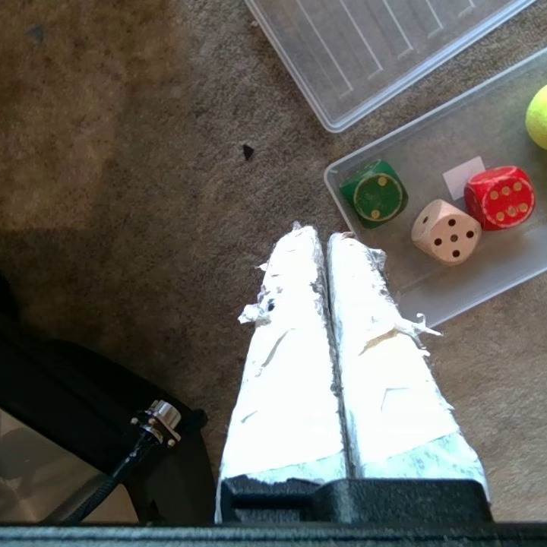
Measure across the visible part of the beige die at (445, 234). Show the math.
Real span ≈ 4.9 cm
Endpoints: (432, 256), (461, 210)
Apparent span = √((461 − 432)² + (256 − 210)²) = 54 px
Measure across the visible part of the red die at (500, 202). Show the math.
Real span ≈ 5.7 cm
Endpoints: (493, 168), (506, 229)
Apparent span = √((506 − 493)² + (229 − 168)²) = 62 px
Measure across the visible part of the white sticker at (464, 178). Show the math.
Real span ≈ 4.0 cm
Endpoints: (447, 187), (484, 169)
Apparent span = √((484 − 447)² + (187 − 169)²) = 41 px
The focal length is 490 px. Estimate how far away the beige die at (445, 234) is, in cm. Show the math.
Distance = focal length × real span / apparent span = 490 × 4.9 / 54 = 44.5 cm
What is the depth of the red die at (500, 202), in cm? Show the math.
Distance = focal length × real span / apparent span = 490 × 5.7 / 62 = 45.0 cm
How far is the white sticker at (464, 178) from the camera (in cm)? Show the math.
Distance = focal length × real span / apparent span = 490 × 4.0 / 41 = 47.8 cm
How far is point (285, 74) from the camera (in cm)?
47.1
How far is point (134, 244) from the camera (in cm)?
52.2
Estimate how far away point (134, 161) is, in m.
0.50
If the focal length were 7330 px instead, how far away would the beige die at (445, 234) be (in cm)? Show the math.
Distance = focal length × real span / apparent span = 7330 × 4.9 / 54 = 665.1 cm
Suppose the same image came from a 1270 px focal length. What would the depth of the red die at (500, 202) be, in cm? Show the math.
Distance = focal length × real span / apparent span = 1270 × 5.7 / 62 = 116.8 cm
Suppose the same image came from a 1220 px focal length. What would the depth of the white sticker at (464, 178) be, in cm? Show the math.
Distance = focal length × real span / apparent span = 1220 × 4.0 / 41 = 119.0 cm
